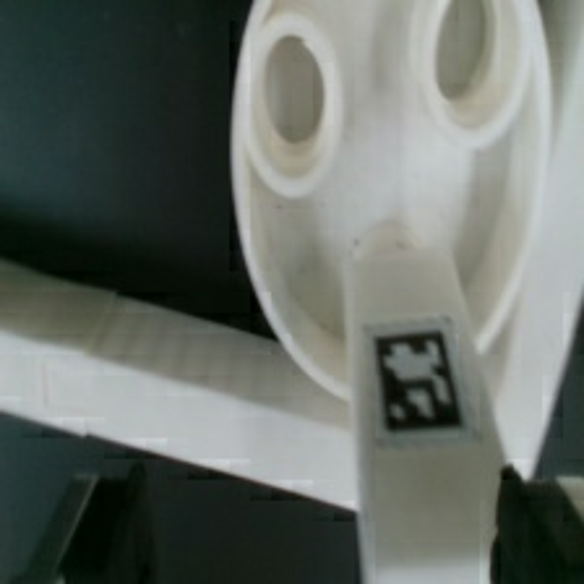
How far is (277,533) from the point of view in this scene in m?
0.209

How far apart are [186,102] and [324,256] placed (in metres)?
0.064

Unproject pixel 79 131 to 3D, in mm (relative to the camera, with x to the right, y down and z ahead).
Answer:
(-86, -35, 164)

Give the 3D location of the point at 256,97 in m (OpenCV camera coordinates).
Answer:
(-0.013, -0.035, 0.137)

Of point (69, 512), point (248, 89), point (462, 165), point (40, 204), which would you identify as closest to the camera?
point (69, 512)

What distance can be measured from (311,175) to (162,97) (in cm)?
6.6

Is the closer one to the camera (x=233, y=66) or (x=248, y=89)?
(x=248, y=89)

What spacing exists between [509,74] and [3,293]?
190mm

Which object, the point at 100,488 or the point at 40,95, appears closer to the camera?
the point at 100,488

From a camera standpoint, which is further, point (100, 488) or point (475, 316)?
point (475, 316)

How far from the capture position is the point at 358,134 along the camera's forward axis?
150 millimetres

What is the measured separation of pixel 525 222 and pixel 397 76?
0.050 metres

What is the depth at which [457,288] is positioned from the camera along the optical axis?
0.130m

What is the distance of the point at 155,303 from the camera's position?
18.0cm

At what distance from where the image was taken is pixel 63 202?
17.1 centimetres

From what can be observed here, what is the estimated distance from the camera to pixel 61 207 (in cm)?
17.2

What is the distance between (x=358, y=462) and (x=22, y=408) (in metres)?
0.131

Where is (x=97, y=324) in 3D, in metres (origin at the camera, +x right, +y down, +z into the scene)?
(-0.079, 0.008, 0.165)

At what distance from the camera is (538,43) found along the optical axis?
0.400 feet

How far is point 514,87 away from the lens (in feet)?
0.425

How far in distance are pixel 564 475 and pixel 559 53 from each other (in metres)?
0.120

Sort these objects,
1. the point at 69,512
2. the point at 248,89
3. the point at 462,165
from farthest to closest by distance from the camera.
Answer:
the point at 462,165
the point at 248,89
the point at 69,512

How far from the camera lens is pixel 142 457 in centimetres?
20.1
